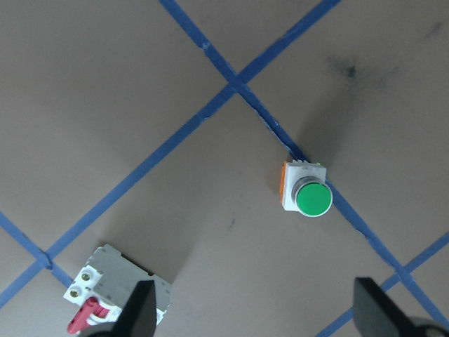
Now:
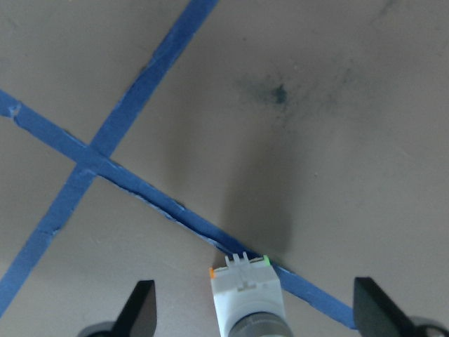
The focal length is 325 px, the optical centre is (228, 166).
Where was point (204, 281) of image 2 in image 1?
[277, 170]
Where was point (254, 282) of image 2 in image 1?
[311, 167]
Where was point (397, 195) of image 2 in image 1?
[407, 152]
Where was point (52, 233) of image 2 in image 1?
[204, 118]
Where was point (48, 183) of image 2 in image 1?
[210, 90]
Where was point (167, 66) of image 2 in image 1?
[292, 40]
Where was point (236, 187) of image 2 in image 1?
[311, 120]
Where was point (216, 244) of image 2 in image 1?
[290, 151]
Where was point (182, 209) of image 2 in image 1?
[277, 124]
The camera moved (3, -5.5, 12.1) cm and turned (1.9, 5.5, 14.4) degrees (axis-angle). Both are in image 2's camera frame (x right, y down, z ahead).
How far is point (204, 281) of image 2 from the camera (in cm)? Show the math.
Match in image 1: (277, 170)
Lens distortion: small
Corrected for the turn = (277, 170) rotated by (-1.9, -5.5, -14.4) degrees = (247, 172)
Disparity in y = 172 - 281 = -109 px
Pixels from centre = 172 - 166 = 6 px
Depth = (focal length * move down - pixels from centre * move ahead) / disparity = (325 * (-5.5) - 6 * 12.1) / (-109) = (-1787.5 - 72.6) / (-109) = -1860.1 / (-109) = 17.1 cm
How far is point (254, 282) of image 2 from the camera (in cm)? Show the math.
Match in image 1: (311, 167)
Lens distortion: small
Corrected for the turn = (311, 167) rotated by (-1.9, -5.5, -14.4) degrees = (278, 161)
Disparity in y = 161 - 282 = -121 px
Pixels from centre = 161 - 166 = -5 px
Depth = (focal length * move down - pixels from centre * move ahead) / disparity = (325 * (-5.5) - (-5) * 12.1) / (-121) = (-1787.5 - (-60.5)) / (-121) = -1727 / (-121) = 14.3 cm
